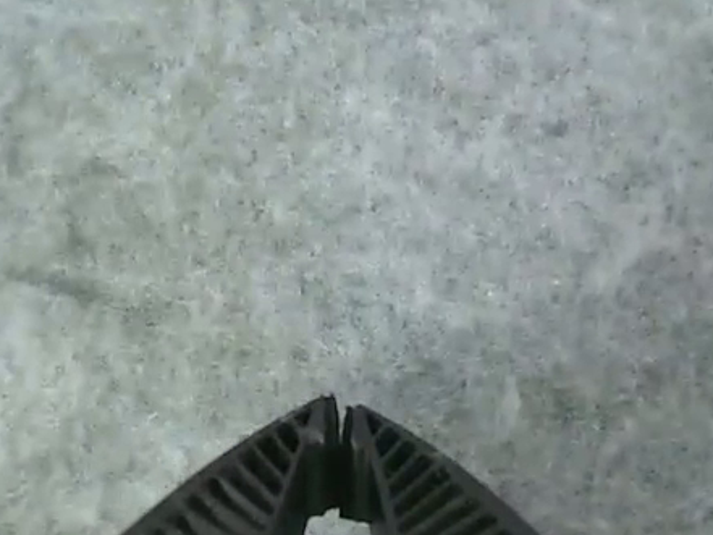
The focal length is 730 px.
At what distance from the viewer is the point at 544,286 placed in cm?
15.6

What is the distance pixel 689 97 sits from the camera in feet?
0.545

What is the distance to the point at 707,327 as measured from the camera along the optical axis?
0.495 feet

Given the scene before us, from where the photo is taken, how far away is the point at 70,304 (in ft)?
0.532

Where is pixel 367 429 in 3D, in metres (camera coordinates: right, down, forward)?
(0.002, 0.028, 0.123)

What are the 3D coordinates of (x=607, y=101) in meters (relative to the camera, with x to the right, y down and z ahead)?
(0.058, -0.038, 0.168)

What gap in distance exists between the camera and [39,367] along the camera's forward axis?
0.158 m

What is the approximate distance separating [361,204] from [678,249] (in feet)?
0.230

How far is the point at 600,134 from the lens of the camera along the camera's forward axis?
0.542 ft

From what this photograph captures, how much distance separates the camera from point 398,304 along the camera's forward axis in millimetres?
157

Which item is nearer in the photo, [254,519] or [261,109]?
[254,519]

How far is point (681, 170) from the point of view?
16.1 centimetres

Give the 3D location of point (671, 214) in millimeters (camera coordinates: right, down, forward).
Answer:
(69, -12, 159)

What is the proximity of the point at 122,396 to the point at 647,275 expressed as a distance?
0.115 metres

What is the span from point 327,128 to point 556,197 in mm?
55

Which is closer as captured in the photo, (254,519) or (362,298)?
(254,519)

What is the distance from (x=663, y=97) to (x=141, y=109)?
12.0 centimetres

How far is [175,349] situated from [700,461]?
0.366 feet

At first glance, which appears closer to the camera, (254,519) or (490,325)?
(254,519)

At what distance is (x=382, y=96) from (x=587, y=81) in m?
0.048

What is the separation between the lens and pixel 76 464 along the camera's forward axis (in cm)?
15.2
